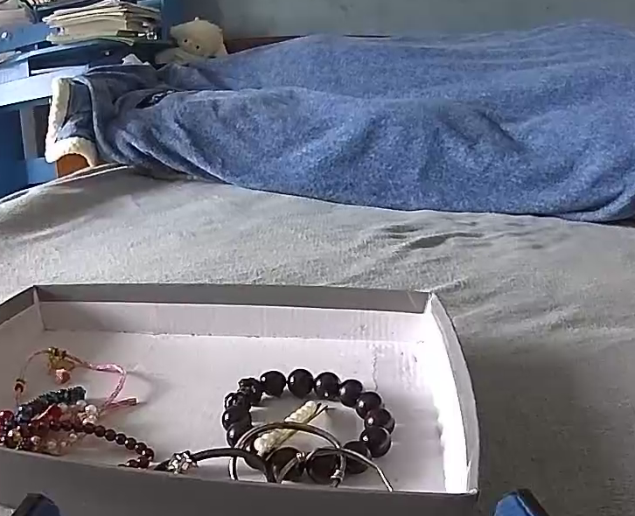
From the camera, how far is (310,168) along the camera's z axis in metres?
0.926

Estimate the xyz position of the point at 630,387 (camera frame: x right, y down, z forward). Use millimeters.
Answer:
(204, 74, 298)

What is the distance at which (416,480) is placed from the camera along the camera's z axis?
0.216m

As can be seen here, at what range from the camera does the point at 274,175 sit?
943 mm

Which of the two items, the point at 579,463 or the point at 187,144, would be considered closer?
the point at 579,463

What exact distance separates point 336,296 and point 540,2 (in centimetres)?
162.4

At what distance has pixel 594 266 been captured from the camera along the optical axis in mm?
546

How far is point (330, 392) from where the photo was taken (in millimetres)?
275

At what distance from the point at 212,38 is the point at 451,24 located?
74.5 cm

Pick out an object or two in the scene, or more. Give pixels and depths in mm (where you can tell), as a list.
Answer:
- shallow grey box (192,508): 172 mm
- dark bead bracelet (300,379)
- heaped blue blanket (455,129): 889 mm
- black cord (212,455)
- pink cord bracelet (105,373)

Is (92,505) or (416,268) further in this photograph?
(416,268)

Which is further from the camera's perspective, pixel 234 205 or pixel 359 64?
pixel 359 64

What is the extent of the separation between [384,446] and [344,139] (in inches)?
29.62

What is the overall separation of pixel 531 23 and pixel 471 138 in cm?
96.8

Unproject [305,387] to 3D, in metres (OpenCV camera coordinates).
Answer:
(-0.006, 0.068, 0.280)

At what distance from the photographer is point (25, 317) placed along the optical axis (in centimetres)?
35.0

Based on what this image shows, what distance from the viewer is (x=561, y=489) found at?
0.210 meters

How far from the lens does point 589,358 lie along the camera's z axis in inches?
13.31
